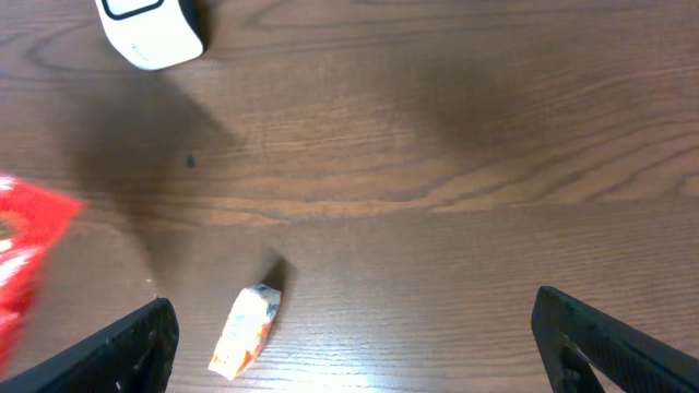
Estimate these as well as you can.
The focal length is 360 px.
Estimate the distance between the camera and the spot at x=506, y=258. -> 32.9 cm
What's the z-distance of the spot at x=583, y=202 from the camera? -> 32.9 cm
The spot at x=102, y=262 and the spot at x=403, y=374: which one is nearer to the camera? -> The spot at x=403, y=374
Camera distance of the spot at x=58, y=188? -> 42.0 cm
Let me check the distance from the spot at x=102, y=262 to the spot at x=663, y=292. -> 55.5 cm
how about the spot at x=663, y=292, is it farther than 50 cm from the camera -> Nope
